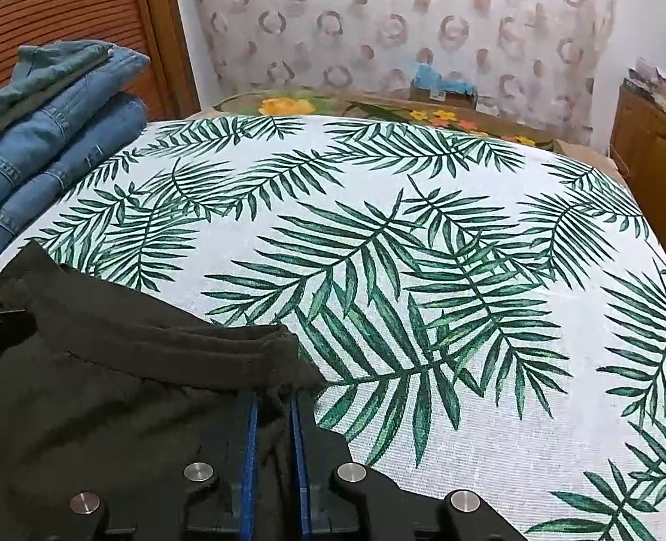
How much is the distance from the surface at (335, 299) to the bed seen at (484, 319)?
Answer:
Around 2.9 in, point to point.
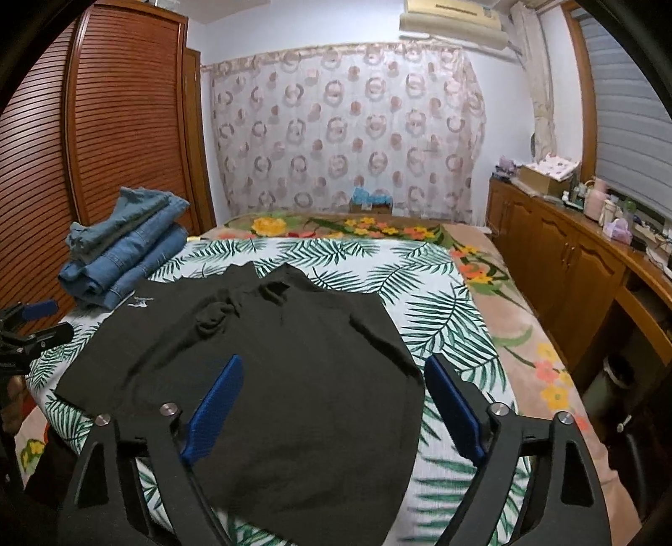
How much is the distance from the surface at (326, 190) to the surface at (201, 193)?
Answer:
Around 39.6 in, point to point.
